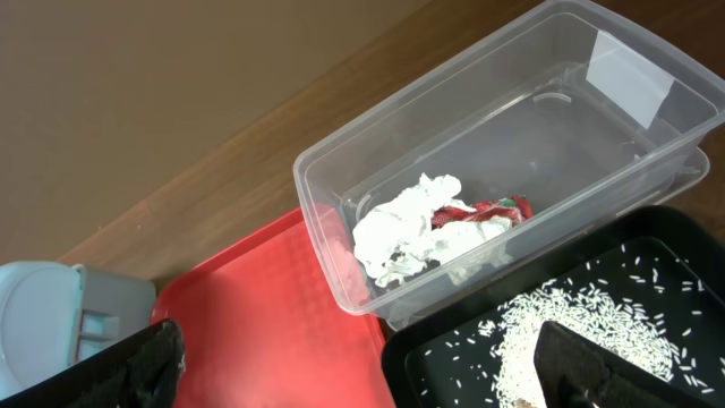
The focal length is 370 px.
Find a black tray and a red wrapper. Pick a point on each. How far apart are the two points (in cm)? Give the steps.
Black tray: pixel (660, 236), depth ~ 30.6 cm
Red wrapper: pixel (512, 207), depth ~ 34.7 cm
Difference in the image plane ~ 11.1 cm
Depth difference = 34.7 - 30.6 = 4.1 cm
Total distance = sqrt(difference in the image plane**2 + depth difference**2) = sqrt(11.1**2 + 4.1**2) = 11.8 cm
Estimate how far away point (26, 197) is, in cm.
57.6
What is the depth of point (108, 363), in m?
0.069
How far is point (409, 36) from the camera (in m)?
0.560
